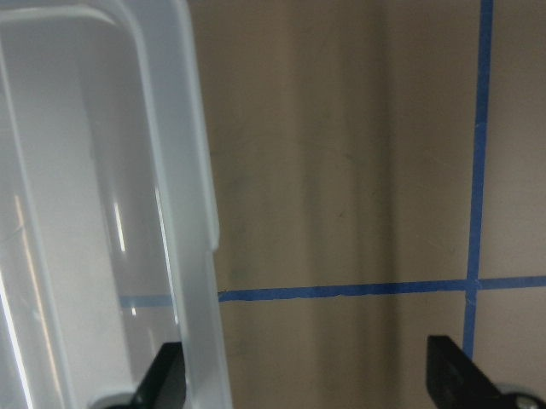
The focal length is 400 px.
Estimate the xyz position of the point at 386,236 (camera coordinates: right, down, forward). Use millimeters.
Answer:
(93, 27, 330)

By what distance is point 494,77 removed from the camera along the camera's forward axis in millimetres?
311

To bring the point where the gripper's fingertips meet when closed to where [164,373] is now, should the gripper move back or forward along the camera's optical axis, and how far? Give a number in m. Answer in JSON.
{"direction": "back", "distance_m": 0.040}

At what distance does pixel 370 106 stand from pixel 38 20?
25.3 cm

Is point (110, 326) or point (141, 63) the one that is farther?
point (110, 326)

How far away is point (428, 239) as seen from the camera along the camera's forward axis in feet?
1.091

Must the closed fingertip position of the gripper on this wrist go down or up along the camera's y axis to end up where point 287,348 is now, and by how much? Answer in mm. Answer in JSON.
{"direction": "down", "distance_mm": 67}

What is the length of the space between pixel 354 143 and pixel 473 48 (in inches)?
4.58

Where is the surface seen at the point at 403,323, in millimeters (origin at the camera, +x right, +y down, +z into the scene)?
(112, 104, 345)

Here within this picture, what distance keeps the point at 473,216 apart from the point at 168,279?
0.259 meters

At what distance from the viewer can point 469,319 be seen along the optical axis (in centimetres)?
34.8

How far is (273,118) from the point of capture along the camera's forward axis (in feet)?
1.013

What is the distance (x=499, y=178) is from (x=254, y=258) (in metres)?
0.212

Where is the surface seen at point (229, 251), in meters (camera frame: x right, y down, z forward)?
(-0.037, 0.039, 0.326)

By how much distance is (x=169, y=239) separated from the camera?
321 millimetres

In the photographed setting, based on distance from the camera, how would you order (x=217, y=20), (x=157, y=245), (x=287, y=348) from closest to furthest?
(x=217, y=20) → (x=157, y=245) → (x=287, y=348)

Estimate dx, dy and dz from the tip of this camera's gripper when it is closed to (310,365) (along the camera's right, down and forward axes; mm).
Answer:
(19, 84, 188)

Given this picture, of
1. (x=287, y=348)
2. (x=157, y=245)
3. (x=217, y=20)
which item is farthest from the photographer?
(x=287, y=348)

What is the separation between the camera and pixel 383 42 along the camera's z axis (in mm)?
302

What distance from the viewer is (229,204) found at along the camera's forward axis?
1.047ft

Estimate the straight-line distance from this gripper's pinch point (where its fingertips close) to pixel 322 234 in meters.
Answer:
0.173

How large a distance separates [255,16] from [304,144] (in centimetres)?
10.1

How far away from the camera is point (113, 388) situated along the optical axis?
340 millimetres

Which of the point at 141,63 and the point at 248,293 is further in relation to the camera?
the point at 248,293

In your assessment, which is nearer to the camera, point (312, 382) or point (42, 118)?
point (42, 118)

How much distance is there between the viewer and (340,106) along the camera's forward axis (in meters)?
0.310

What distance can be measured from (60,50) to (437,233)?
12.82 inches
